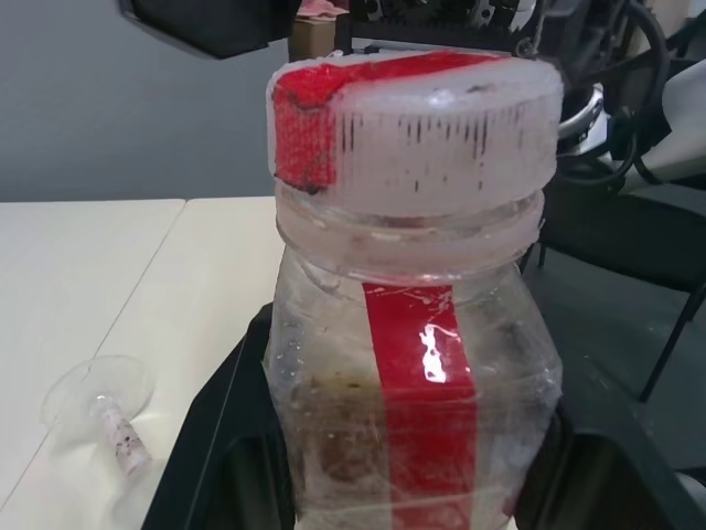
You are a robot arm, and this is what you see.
Measured from the camera, the spot at pixel (114, 451) is 296 mm away.
Between the spot at pixel (227, 398) and the spot at pixel (681, 166), the one that comes first in depth is the spot at pixel (227, 398).
Weighing the spot at pixel (455, 313) against the spot at pixel (650, 178) for camera distance, the nearer is the spot at pixel (455, 313).
The spot at pixel (247, 368) sits 67 mm from the camera.
In camera coordinates, the spot at pixel (107, 292) has a depth of 446 mm.
The straight-line distance between the spot at pixel (455, 313) and the spot at pixel (114, 451) is 319 mm.
